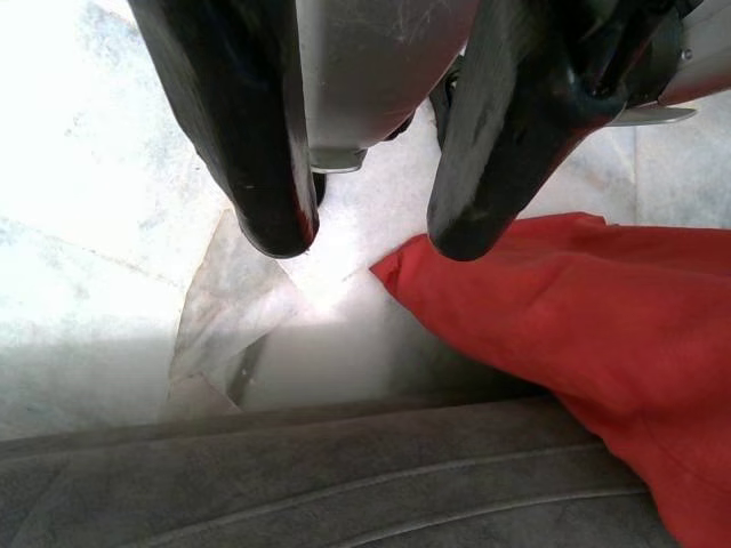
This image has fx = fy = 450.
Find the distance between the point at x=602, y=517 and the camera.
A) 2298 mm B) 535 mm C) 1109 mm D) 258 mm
D) 258 mm
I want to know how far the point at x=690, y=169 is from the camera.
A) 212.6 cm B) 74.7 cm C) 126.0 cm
B) 74.7 cm
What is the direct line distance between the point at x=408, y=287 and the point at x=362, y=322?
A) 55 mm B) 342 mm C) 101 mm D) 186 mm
C) 101 mm
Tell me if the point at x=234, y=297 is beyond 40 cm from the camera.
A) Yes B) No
A) Yes
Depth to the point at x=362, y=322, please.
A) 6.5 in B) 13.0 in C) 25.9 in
C) 25.9 in
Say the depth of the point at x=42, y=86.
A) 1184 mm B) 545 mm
B) 545 mm
